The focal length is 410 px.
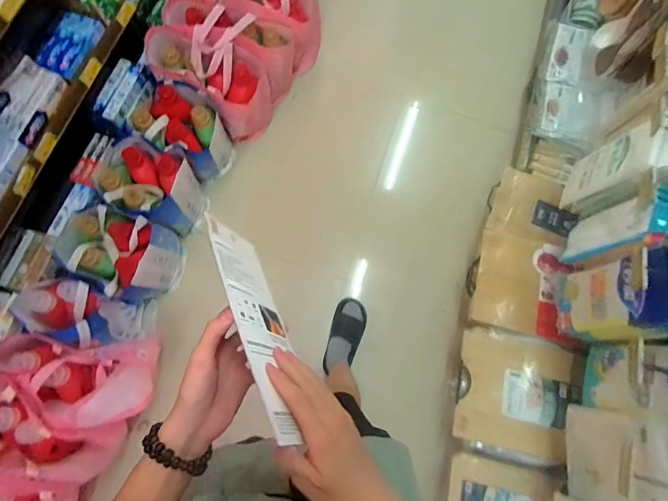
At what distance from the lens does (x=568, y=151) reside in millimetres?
1537

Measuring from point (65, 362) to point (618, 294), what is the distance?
146.0 cm

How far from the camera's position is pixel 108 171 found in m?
1.39

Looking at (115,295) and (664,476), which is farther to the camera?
(115,295)

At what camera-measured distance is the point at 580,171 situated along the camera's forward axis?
1.24 metres

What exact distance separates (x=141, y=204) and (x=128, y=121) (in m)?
0.33

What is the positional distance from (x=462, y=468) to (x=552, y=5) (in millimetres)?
1882

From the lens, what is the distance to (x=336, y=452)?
388 mm

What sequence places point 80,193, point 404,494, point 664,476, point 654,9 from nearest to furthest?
point 404,494, point 664,476, point 654,9, point 80,193

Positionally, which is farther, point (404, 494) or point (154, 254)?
point (154, 254)

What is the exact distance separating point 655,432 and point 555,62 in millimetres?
1288

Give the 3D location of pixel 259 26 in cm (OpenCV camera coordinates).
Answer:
(-28.7, -84.8, 151.0)

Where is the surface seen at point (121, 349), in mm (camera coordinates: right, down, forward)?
(-662, 306, 1248)

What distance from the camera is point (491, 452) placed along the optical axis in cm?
123.4

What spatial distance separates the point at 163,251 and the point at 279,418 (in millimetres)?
1129

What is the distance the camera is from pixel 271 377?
40.5 centimetres

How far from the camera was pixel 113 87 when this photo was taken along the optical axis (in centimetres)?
144.5

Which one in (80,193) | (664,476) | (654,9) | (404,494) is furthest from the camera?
(80,193)

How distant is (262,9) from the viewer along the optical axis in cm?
152.4

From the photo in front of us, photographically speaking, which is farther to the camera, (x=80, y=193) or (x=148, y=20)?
(x=148, y=20)

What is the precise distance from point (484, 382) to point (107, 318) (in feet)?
4.40

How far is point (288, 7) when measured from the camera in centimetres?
153.6

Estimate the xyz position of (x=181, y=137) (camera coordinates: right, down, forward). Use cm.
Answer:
(-55.1, -40.4, 142.9)
